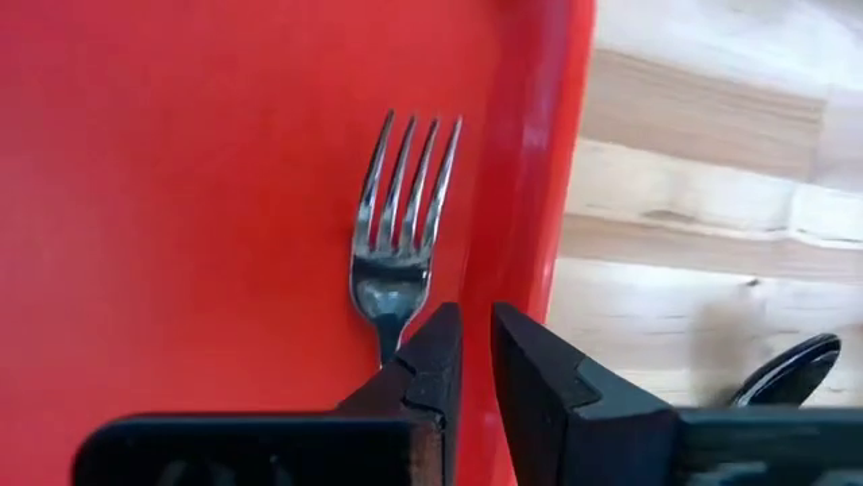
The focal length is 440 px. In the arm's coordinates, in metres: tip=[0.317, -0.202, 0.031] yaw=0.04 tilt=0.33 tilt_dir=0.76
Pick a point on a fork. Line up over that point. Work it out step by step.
Fork: pixel (391, 261)
Going straight down, the gripper lands at: (444, 285)
Gap right in the image ≈ -0.019 m
Gap up in the image ≈ 0.010 m
Image right, in the arm's axes = (cos(yaw), sin(yaw)) = (cos(0.04), sin(0.04)) = (0.999, 0.040)
Image up, in the arm's axes = (-sin(yaw), cos(yaw)) = (-0.040, 0.999)
Move = gap right × image right + gap up × image up = -0.019 × (0.999, 0.040) + 0.010 × (-0.040, 0.999) = (-0.019, 0.009) m
New position = tip + move = (0.317, -0.202) + (-0.019, 0.009) = (0.298, -0.193) m
Length of the move = √((-0.019)² + 0.009²) = 0.021 m
Already lined up (within 0.02 m)? 0.021 ≥ 0.02, so no
